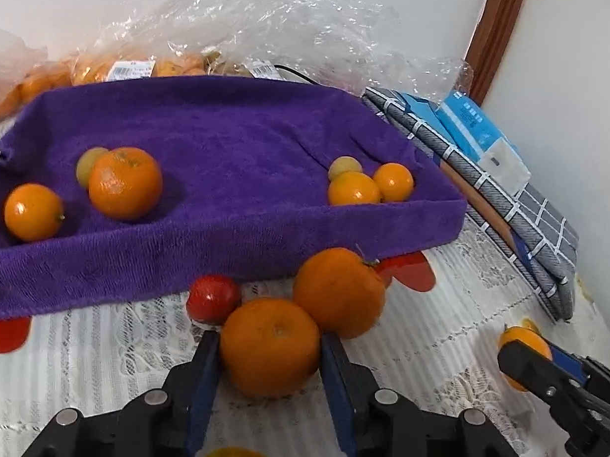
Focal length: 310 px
From the viewpoint of this photo, the purple towel seen at (x=243, y=151) is twenty-three centimetres away.
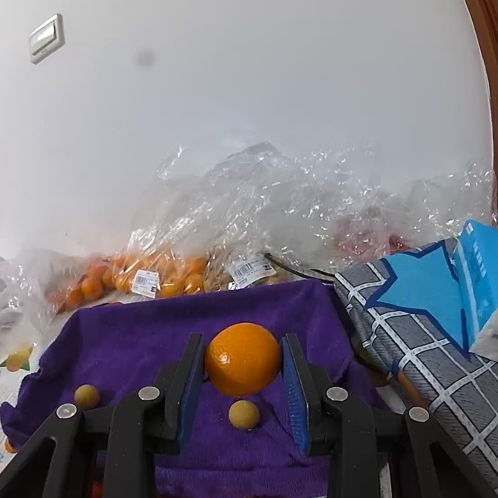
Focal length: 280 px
From the viewpoint of this photo, the yellow-green fruit seen at (x=243, y=414) is nineteen centimetres away.
